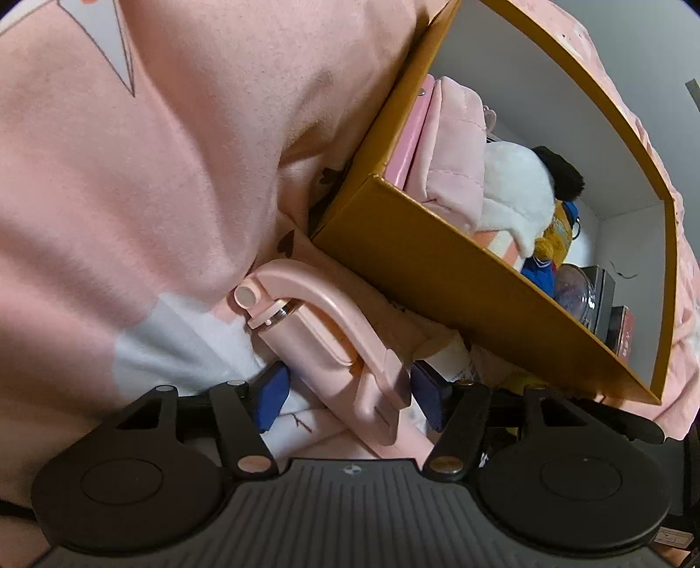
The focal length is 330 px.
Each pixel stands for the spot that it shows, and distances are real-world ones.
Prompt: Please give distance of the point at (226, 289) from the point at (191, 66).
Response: 8.8 centimeters

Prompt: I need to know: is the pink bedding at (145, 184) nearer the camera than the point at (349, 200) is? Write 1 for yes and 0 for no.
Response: 1

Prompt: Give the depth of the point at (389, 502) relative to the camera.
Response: 5.1 centimeters

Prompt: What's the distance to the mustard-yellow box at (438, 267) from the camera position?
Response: 14.0 centimeters

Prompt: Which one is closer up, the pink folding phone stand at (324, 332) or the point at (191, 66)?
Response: the point at (191, 66)

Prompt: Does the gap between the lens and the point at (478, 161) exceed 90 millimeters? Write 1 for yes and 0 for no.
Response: 1

